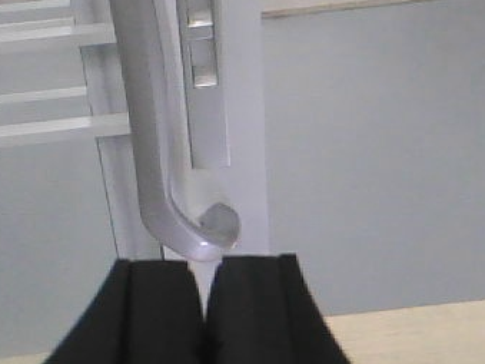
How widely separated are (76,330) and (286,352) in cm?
2.8

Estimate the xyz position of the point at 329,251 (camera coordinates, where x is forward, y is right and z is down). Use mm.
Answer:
(1580, 188, 149)

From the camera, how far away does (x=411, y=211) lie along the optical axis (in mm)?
1679

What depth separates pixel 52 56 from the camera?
440 mm

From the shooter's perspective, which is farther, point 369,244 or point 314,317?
point 369,244

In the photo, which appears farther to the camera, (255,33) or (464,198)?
(464,198)

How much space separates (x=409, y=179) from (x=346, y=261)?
338 mm

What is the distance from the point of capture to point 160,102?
404 millimetres

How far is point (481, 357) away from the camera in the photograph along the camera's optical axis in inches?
52.55

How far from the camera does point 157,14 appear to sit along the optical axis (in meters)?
0.424

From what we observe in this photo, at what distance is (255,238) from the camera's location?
532 mm

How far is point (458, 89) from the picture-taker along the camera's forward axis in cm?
208.7

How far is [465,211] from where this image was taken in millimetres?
1667

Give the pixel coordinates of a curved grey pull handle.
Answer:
(135, 43)

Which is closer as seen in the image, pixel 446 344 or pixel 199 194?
pixel 199 194

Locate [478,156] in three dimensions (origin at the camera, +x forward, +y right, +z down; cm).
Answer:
(182.9, 58.7, -6.5)

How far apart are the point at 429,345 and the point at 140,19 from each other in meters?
1.126

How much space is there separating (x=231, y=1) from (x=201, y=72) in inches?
2.02
